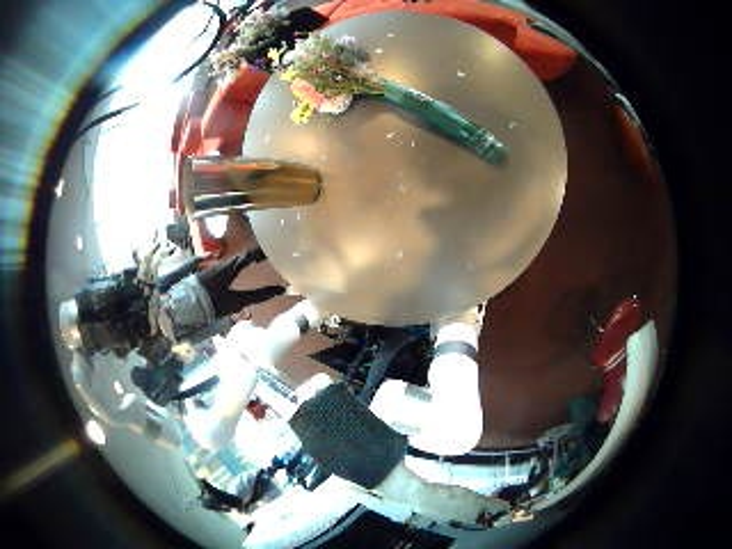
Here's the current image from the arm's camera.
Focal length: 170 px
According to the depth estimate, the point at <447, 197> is 0.274 metres from the camera.
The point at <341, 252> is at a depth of 0.420 metres.
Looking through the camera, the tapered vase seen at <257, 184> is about 0.242 metres away.
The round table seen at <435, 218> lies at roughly 0.296 metres from the camera.
